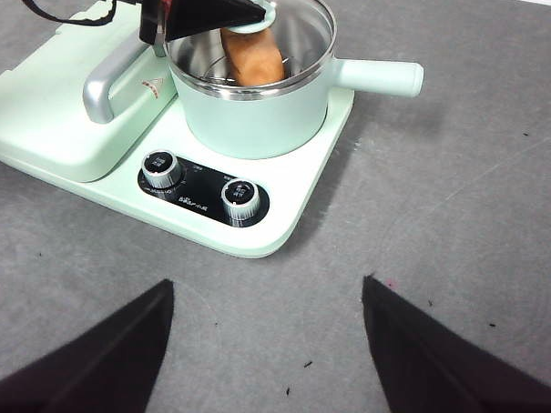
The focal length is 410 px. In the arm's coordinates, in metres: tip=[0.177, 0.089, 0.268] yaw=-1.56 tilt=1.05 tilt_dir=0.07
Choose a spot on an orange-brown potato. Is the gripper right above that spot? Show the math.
Orange-brown potato: at (251, 58)
Going straight down, the gripper lands: below the image
Error right in the image ≈ -0.026 m
Error up in the image ≈ 0.278 m
Image right, in the arm's axes = (cos(yaw), sin(yaw)) = (cos(-1.56), sin(-1.56)) = (0.011, -1.000)
Image up, in the arm's axes = (-sin(yaw), cos(yaw)) = (1.000, 0.011)
Move = error right × image right + error up × image up = -0.026 × (0.011, -1.000) + 0.278 × (1.000, 0.011) = (0.278, 0.029) m
Goal = tip + move = (0.177, 0.089) + (0.278, 0.029) = (0.455, 0.118) m
Length of the move = √(0.278² + 0.029²) = 0.280 m
Lined up (within 0.02 m)? 0.280 ≥ 0.02, so no
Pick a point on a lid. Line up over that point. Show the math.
Lid: at (301, 14)
Going straight down, the gripper lands: below the image
Error right in the image ≈ 0.022 m
Error up in the image ≈ 0.341 m
Image right, in the arm's axes = (cos(yaw), sin(yaw)) = (cos(-1.56), sin(-1.56)) = (0.011, -1.000)
Image up, in the arm's axes = (-sin(yaw), cos(yaw)) = (1.000, 0.011)
Move = error right × image right + error up × image up = 0.022 × (0.011, -1.000) + 0.341 × (1.000, 0.011) = (0.341, -0.018) m
Goal = tip + move = (0.177, 0.089) + (0.341, -0.018) = (0.518, 0.071) m
Length of the move = √(0.341² + (-0.018)²) = 0.341 m
Already lined up (within 0.02 m)? 0.341 ≥ 0.02, so no
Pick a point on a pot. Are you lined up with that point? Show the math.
Pot: at (251, 113)
Going straight down, the gripper lands: below the image
Error right in the image ≈ -0.027 m
Error up in the image ≈ 0.222 m
Image right, in the arm's axes = (cos(yaw), sin(yaw)) = (cos(-1.56), sin(-1.56)) = (0.011, -1.000)
Image up, in the arm's axes = (-sin(yaw), cos(yaw)) = (1.000, 0.011)
Move = error right × image right + error up × image up = -0.027 × (0.011, -1.000) + 0.222 × (1.000, 0.011) = (0.222, 0.029) m
Goal = tip + move = (0.177, 0.089) + (0.222, 0.029) = (0.399, 0.118) m
Length of the move = √(0.222² + 0.029²) = 0.224 m
Lined up (within 0.02 m)? 0.224 ≥ 0.02, so no
